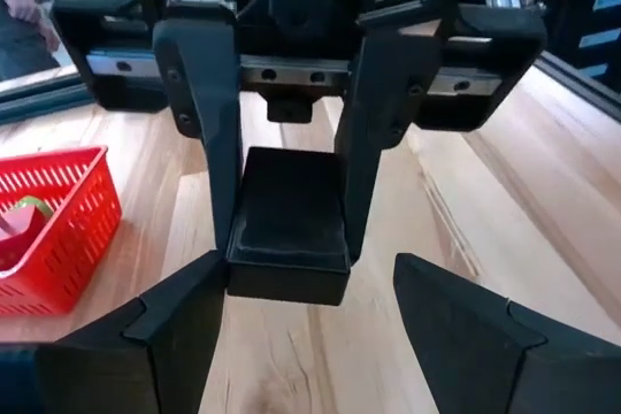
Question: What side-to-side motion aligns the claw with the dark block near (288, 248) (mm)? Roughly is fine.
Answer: 7 millimeters left.

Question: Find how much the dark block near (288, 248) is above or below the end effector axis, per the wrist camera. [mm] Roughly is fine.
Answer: 9 millimeters up.

